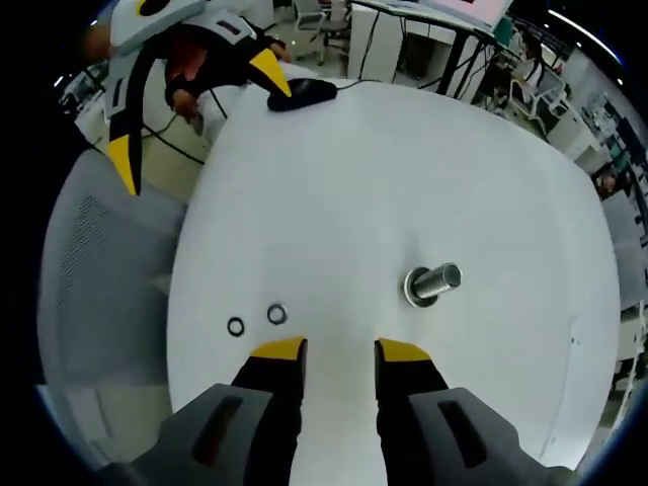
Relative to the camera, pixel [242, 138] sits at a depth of 0.25 meters.
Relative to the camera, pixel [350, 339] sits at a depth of 0.17 meters.
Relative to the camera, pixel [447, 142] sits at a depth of 0.25 meters.
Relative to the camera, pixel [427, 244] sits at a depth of 0.20 meters.
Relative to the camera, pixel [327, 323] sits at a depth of 0.18 meters.
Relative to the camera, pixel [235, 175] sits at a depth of 0.23 meters.
